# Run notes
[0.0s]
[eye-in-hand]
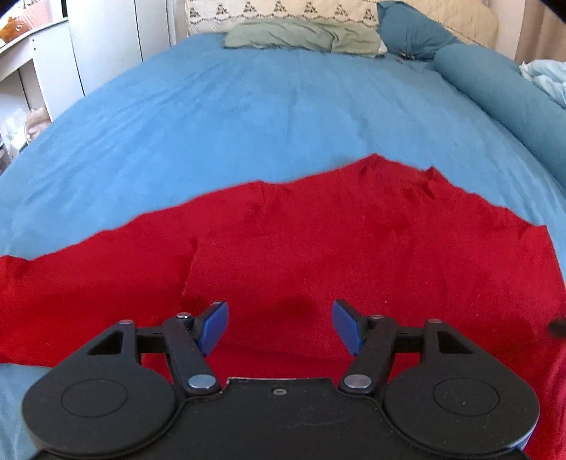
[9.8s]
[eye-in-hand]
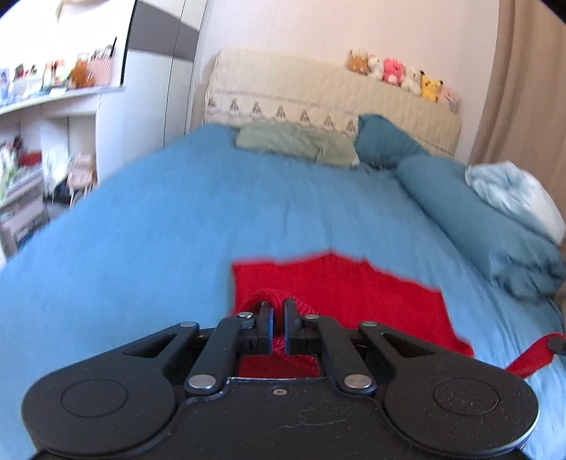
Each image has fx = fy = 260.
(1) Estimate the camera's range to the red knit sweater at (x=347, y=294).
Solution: About 47.4 centimetres
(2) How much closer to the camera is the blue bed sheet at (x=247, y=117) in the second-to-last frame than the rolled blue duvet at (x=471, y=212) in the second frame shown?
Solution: 33.9 centimetres
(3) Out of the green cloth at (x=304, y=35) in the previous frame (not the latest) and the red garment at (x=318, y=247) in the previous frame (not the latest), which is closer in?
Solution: The red garment
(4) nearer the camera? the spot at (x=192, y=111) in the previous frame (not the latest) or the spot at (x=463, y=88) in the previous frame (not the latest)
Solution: The spot at (x=192, y=111) in the previous frame (not the latest)
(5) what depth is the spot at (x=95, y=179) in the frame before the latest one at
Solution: About 26.7 centimetres
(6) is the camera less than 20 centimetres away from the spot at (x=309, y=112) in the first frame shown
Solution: No
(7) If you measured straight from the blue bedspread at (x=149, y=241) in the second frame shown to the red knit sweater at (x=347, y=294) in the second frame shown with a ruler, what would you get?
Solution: About 40.8 centimetres
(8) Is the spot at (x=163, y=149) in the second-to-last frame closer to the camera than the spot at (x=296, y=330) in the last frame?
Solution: No
